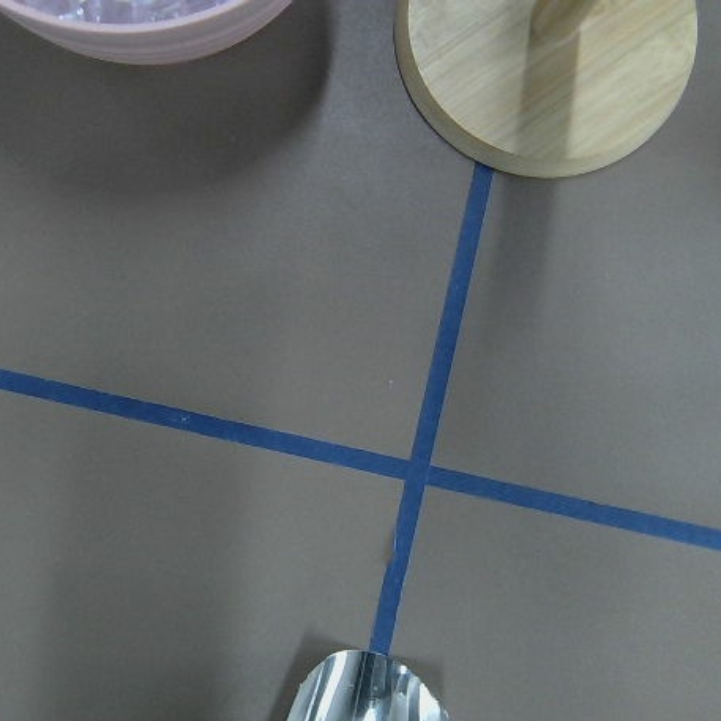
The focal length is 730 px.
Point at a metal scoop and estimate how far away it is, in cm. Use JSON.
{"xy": [362, 706], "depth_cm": 33.8}
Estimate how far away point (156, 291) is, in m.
0.369
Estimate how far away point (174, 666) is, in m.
0.357
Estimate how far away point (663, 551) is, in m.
0.359
